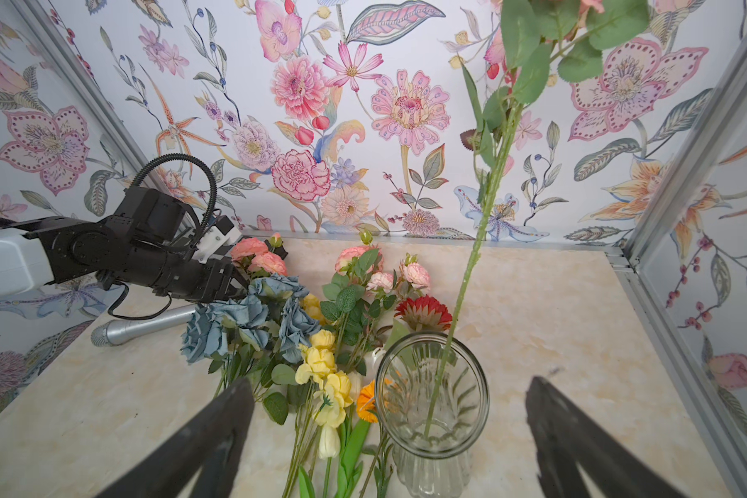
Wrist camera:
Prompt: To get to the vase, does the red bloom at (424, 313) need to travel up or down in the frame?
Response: Down.

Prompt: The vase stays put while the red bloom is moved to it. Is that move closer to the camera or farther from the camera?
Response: Closer.

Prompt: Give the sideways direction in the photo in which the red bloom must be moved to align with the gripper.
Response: Left.

